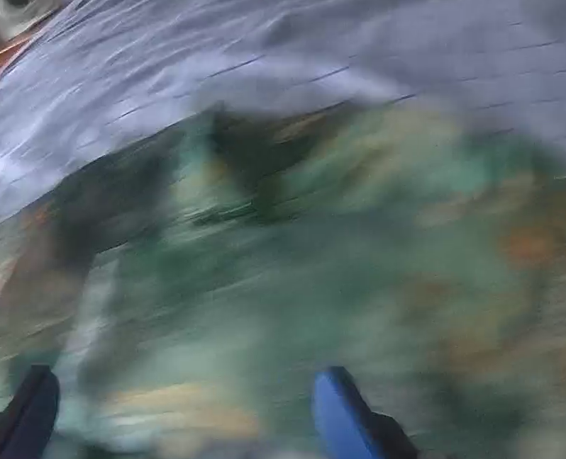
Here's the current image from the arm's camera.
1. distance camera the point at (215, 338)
It's 0.230m away.
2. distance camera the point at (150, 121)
It's 0.488m away.
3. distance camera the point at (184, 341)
It's 0.233m away.
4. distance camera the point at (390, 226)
It's 0.254m away.
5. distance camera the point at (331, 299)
It's 0.230m away.
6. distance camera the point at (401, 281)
It's 0.222m away.
